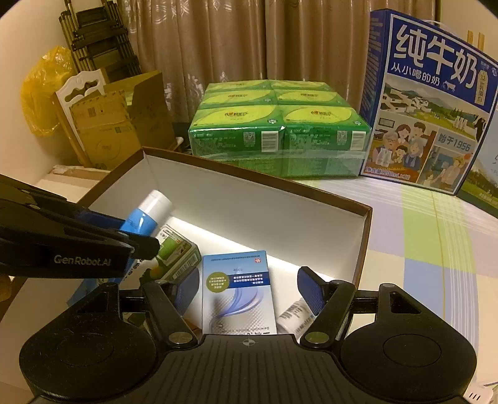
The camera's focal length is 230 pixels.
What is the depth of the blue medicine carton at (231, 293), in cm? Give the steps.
Real span ≈ 6.5 cm
Edges: (201, 295), (272, 292)
Apparent span = √((272 − 201)² + (295 − 292)²) = 71 px
Distance = focal length × real span / apparent span = 230 × 6.5 / 71 = 21.1 cm
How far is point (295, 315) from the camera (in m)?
0.198
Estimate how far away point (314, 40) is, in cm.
91.4
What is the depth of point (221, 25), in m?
0.957
